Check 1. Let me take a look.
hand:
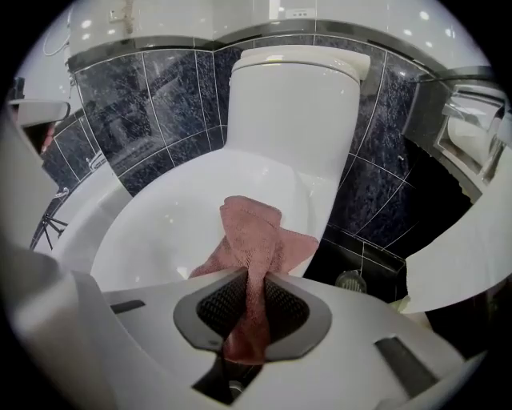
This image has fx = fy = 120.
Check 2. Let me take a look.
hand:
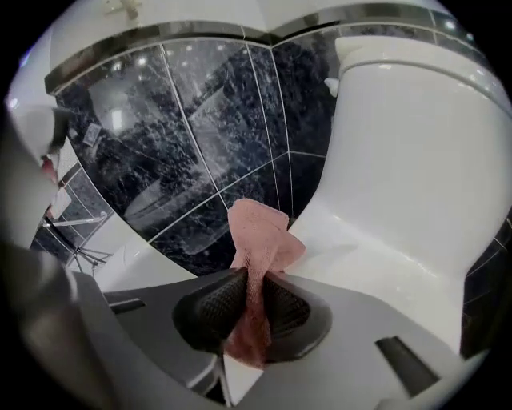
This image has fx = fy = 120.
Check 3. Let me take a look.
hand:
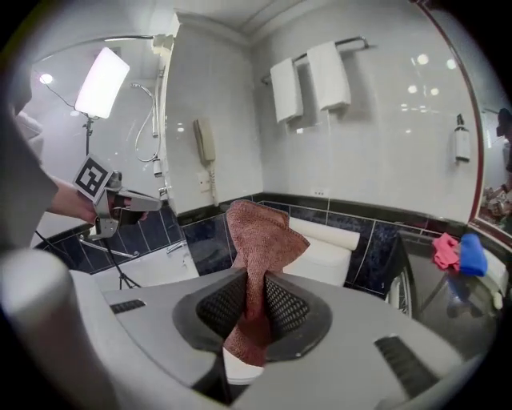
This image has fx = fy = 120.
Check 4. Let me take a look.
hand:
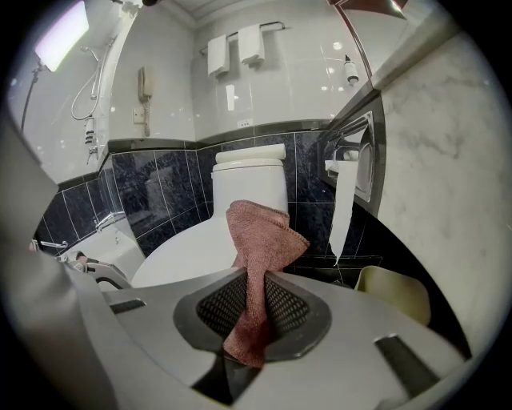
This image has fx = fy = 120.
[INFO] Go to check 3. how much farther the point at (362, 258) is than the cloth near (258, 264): 369 millimeters.
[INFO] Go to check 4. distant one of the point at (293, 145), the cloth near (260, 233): The point at (293, 145).
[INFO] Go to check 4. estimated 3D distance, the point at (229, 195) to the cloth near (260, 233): 515 millimeters.
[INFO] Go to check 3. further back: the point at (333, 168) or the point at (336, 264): The point at (333, 168).
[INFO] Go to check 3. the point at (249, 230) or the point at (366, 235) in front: The point at (249, 230).
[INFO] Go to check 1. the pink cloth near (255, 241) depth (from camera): 113 millimeters.
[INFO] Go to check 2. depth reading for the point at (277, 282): 85 millimeters.
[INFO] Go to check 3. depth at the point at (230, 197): 691 millimeters.
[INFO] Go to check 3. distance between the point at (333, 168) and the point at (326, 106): 270 millimeters.
